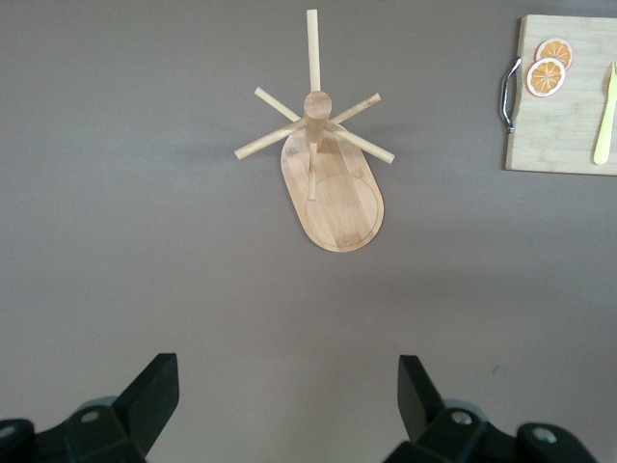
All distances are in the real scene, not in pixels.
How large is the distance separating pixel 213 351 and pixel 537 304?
22.56 inches

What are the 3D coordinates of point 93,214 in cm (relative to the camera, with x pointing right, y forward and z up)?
(-36.3, 61.8, 3.5)

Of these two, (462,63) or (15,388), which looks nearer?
(462,63)

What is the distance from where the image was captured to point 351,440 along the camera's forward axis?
26.62 inches

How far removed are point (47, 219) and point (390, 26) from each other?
64.3 centimetres

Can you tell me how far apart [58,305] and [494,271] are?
0.751 meters

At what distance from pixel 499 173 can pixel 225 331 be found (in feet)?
1.764

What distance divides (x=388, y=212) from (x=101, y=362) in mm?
560

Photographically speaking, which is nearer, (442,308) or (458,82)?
(458,82)

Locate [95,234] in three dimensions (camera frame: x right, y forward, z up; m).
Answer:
(-0.361, 0.622, 0.001)

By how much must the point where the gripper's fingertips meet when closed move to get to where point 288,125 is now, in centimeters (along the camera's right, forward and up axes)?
(-1.2, 20.3, 17.0)

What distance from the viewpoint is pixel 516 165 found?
60.5 cm

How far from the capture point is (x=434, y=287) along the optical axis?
64.3 centimetres

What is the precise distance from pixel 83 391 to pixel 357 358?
0.487 meters

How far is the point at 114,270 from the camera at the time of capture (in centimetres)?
63.0

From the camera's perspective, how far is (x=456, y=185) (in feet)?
2.043

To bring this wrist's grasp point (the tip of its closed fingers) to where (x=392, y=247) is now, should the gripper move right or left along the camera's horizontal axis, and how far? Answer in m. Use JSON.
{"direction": "right", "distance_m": 0.148}

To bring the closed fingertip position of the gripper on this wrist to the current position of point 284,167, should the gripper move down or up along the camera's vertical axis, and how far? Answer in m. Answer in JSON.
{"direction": "up", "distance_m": 0.173}

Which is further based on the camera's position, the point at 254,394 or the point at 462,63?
the point at 254,394

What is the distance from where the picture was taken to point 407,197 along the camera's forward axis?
0.624 m

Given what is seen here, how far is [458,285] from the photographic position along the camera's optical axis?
0.644 m

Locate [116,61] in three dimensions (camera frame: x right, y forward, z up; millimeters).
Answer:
(-310, 589, 277)

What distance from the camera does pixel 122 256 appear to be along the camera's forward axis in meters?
0.627

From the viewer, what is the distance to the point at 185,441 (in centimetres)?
67.1

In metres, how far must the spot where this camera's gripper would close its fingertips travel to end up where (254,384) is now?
0.542
